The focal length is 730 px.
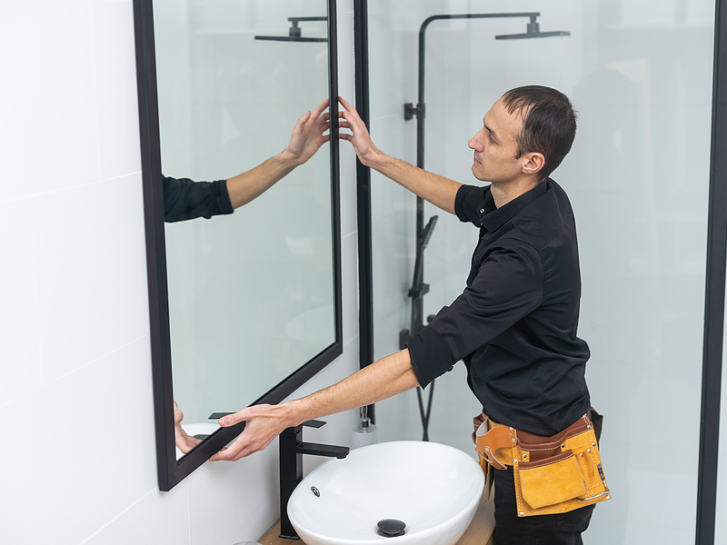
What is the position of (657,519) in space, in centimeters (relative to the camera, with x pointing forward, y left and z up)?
(207, -84, -70)

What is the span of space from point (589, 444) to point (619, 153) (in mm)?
796

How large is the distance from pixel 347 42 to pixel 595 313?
103cm

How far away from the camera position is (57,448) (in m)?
1.01

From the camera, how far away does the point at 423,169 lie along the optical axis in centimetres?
210

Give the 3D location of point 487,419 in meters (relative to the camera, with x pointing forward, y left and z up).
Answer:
(1.65, -0.28, -0.33)

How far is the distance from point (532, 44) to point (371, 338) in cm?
97

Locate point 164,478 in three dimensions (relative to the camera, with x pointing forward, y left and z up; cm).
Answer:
(125, 34, -35)

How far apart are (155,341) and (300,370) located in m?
0.61

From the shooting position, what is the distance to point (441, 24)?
6.68ft

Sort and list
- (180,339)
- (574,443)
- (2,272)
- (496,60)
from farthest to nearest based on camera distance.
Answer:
(496,60)
(574,443)
(180,339)
(2,272)

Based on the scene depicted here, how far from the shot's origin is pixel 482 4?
1.98 meters

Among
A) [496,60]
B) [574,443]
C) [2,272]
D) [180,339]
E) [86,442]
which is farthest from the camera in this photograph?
[496,60]

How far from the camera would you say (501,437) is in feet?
5.22

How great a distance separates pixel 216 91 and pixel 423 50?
898 millimetres

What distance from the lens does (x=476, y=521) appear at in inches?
66.4

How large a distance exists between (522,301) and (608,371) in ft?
2.42

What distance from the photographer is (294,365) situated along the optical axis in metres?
1.76

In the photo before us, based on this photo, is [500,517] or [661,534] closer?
[500,517]

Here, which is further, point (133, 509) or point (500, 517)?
point (500, 517)

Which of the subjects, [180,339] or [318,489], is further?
[318,489]

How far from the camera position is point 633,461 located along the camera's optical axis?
6.77 feet

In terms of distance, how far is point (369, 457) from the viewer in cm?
178
